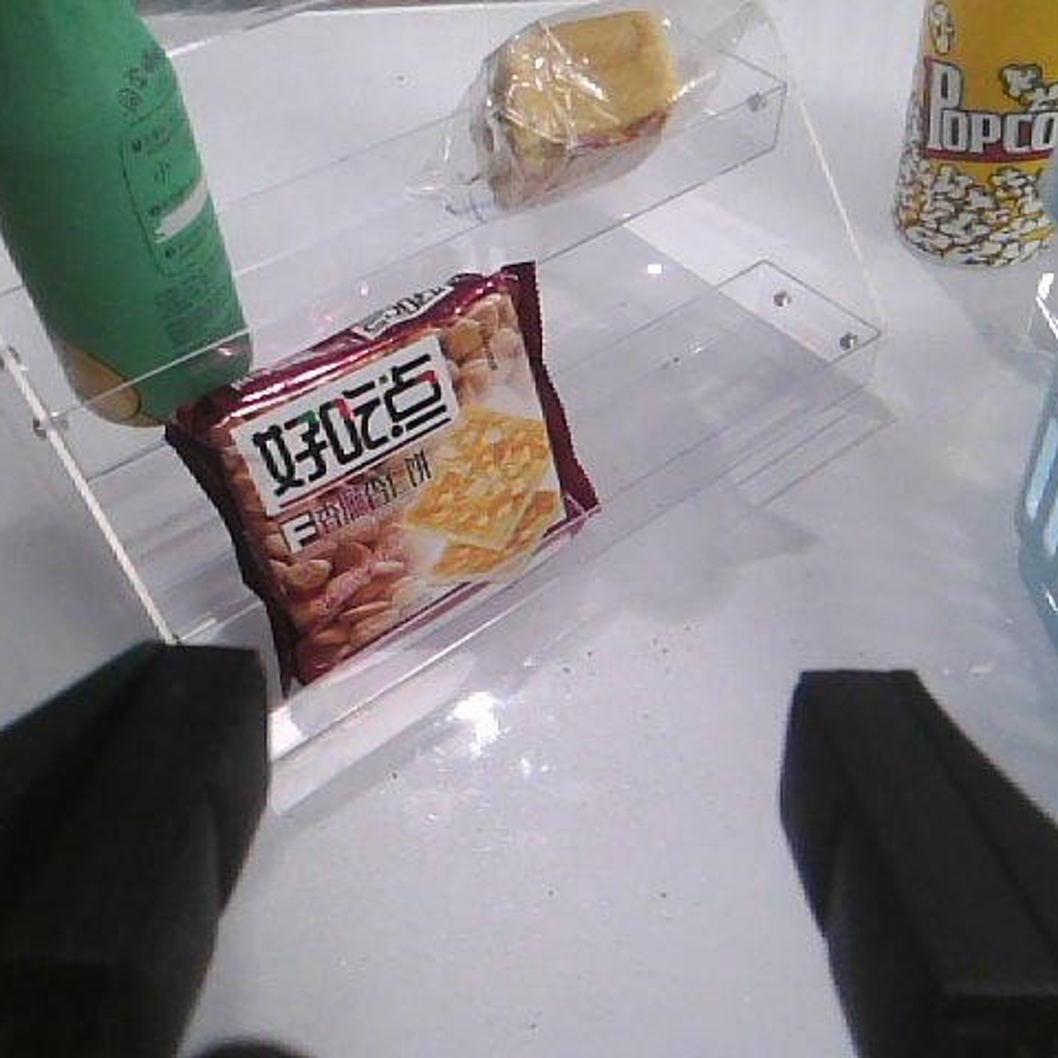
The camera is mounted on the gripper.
The distance from the camera to the maroon-edged cracker packet is 0.384 m.
The maroon-edged cracker packet is roughly 0.132 m across.
Out of the popcorn cup and the green bottle, closest to the camera is the green bottle.
